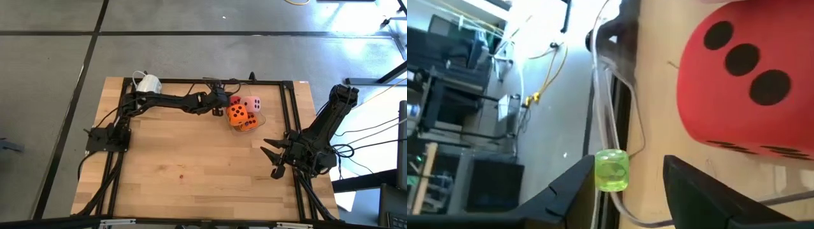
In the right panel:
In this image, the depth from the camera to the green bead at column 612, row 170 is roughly 11 cm.
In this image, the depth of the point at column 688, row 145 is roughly 24 cm.
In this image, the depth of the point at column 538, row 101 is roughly 268 cm.
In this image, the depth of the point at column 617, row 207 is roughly 27 cm.
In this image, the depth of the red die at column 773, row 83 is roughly 12 cm.
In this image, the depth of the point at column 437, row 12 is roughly 359 cm.
